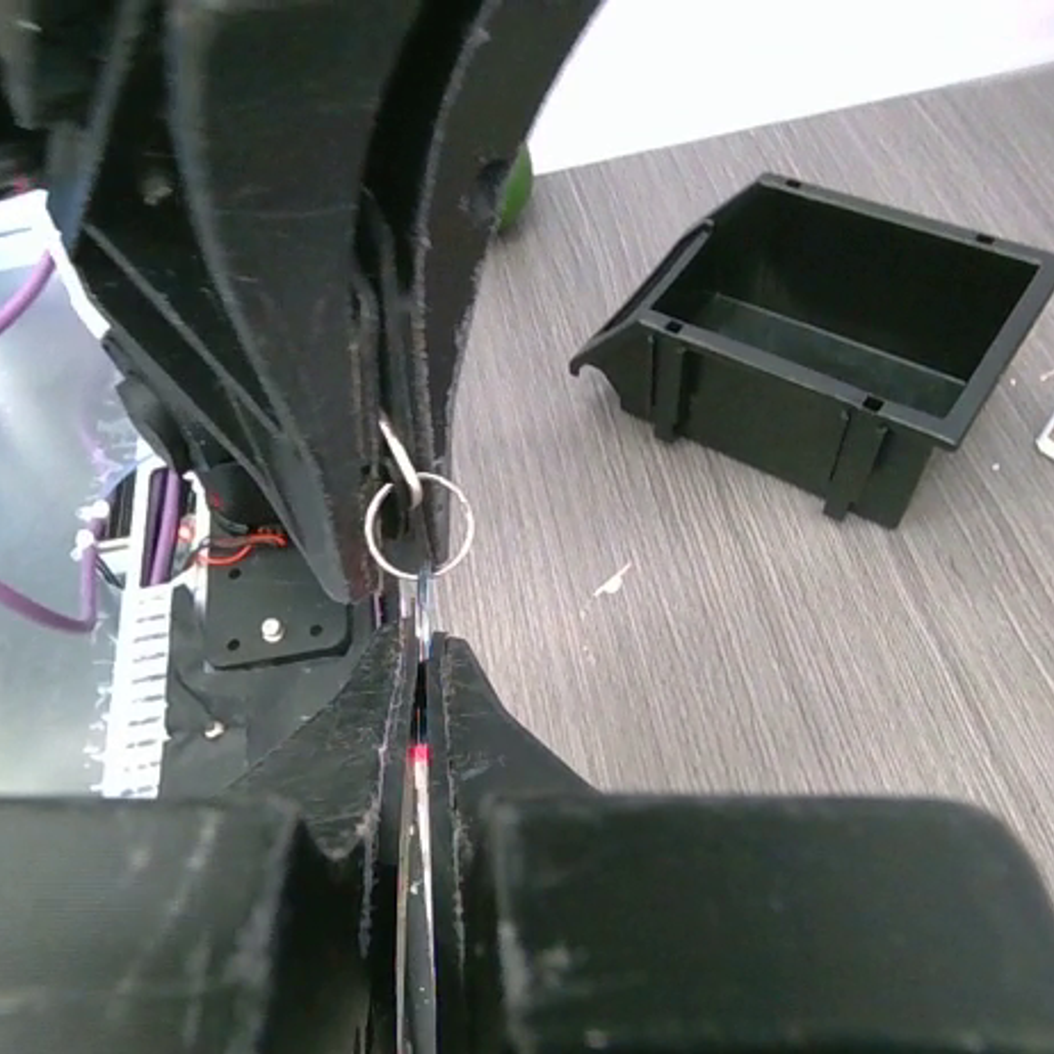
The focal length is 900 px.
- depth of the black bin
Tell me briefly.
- The estimated depth of the black bin from the camera is 46.8 cm.
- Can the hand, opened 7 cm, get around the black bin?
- nope
